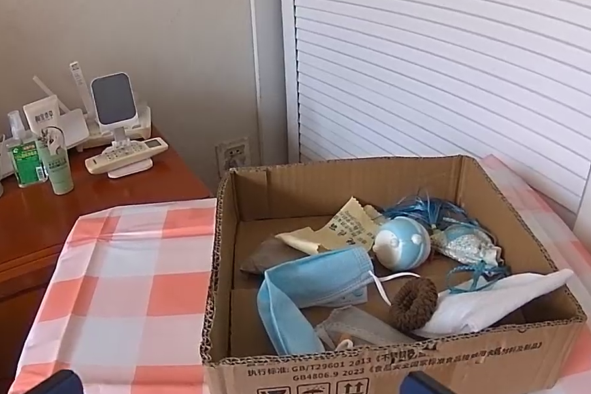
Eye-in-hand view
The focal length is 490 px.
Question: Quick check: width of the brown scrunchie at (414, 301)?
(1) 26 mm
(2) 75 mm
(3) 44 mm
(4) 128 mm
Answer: 3

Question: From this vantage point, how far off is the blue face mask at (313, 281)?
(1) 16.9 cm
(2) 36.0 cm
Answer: 2

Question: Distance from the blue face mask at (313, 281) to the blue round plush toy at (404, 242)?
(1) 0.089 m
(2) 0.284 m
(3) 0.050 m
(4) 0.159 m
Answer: 1

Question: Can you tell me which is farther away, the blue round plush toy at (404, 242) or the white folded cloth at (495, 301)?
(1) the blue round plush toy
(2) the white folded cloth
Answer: 1

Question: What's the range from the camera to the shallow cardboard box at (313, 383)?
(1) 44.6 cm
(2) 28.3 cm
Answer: 2

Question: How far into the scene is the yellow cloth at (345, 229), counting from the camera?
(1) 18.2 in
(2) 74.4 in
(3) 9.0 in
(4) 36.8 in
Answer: 1

